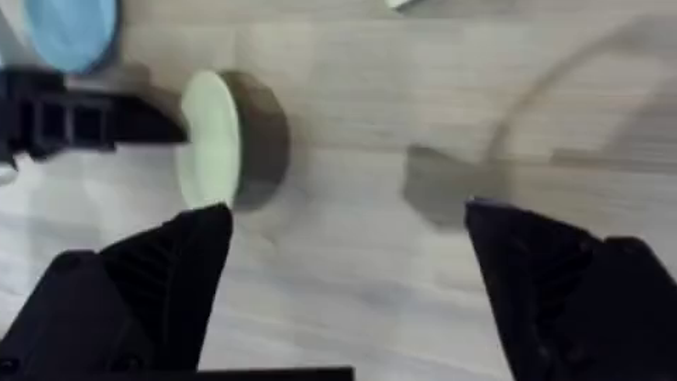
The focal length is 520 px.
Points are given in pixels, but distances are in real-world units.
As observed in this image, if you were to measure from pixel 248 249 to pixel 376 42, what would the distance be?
194mm

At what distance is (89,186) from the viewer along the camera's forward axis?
1.605 ft

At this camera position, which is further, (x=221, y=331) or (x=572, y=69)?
(x=221, y=331)

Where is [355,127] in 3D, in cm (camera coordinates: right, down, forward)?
(1.2, -4.5, 36.3)

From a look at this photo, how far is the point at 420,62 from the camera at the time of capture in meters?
0.336

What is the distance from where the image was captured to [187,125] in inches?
16.51

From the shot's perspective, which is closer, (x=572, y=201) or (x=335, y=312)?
(x=572, y=201)

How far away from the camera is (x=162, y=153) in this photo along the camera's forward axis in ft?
1.457

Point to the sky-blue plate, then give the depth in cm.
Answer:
(72, 3), 45.2 cm

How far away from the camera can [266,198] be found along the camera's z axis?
1.332 ft

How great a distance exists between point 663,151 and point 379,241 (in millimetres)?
184

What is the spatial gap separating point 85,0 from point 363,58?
0.265 m

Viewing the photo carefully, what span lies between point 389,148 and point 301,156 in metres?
0.070

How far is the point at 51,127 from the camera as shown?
1.179 ft

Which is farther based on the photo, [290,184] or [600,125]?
[290,184]

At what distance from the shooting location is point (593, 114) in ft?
0.978

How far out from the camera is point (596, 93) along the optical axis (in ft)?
0.970

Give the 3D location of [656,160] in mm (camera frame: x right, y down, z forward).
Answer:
(180, -17, 288)
